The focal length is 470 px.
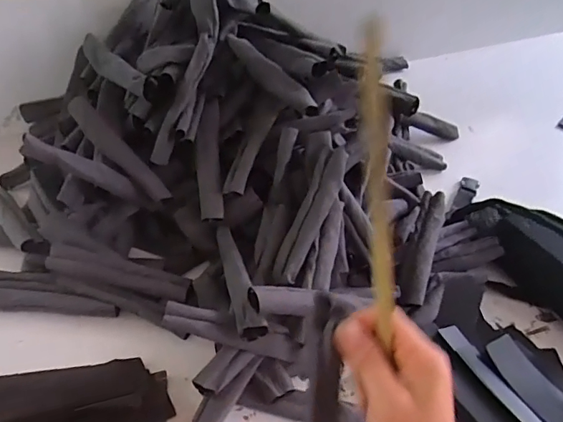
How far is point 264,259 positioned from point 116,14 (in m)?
0.494

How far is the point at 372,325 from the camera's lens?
0.334 meters

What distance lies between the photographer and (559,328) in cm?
65.1

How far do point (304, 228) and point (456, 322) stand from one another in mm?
224

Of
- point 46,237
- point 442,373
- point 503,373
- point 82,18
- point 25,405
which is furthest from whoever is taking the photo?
point 82,18

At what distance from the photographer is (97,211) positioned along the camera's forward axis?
0.645 m

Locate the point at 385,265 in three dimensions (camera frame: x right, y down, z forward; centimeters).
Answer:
(6.8, 3.6, 31.3)

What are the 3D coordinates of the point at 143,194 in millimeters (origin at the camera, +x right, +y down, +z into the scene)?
(-181, -21, 616)

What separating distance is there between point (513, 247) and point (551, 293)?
3.12 inches

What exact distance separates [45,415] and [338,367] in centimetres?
35.1

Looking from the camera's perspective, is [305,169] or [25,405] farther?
[305,169]

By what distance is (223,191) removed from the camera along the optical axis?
0.621 metres

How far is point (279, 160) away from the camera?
63.0cm

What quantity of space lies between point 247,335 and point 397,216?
32.4cm

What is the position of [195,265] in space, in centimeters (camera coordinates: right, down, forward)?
(-12.4, 7.9, 68.1)

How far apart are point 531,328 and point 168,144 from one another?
551mm

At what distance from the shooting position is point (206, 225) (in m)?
0.624

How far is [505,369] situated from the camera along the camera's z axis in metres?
0.565

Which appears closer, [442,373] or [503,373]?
[442,373]

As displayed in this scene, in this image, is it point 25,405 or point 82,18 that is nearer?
point 25,405

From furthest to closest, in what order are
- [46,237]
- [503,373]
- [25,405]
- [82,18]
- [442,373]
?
[82,18] > [46,237] > [503,373] > [25,405] > [442,373]

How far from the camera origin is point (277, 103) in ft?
2.155

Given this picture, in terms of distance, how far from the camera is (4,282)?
0.616 meters
